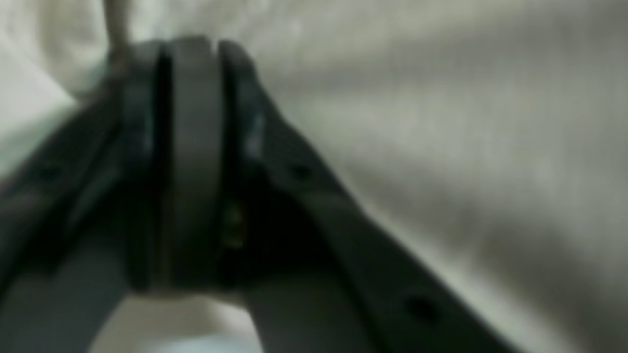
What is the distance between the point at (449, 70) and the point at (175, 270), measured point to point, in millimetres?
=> Going straight from the point at (449, 70) to the point at (175, 270) covers 75 millimeters.
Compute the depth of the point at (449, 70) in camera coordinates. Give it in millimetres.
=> The range from the camera to the point at (449, 70) is 136 millimeters.
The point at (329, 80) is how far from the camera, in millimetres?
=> The distance from the camera to the point at (329, 80) is 131 millimeters.
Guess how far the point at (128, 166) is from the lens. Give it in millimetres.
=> The point at (128, 166) sits 88 millimeters from the camera.
